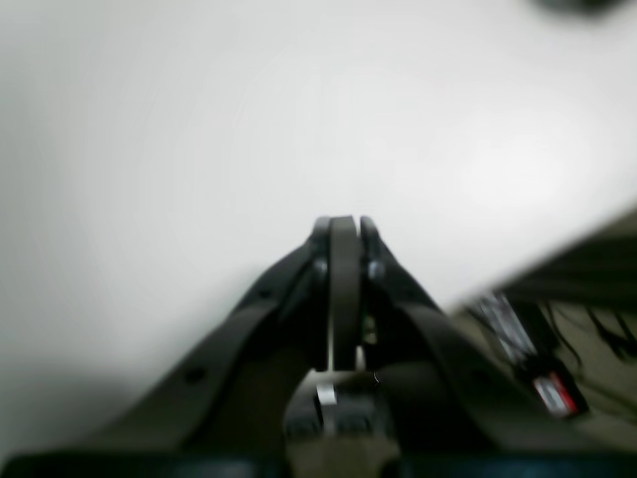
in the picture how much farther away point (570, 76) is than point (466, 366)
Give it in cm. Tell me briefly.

8.0cm, approximately.

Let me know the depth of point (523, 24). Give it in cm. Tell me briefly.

I'd say 15.0cm.

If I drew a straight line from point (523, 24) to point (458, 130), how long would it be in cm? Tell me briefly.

Approximately 5.3cm.

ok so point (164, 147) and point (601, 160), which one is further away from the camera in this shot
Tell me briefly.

Point (164, 147).

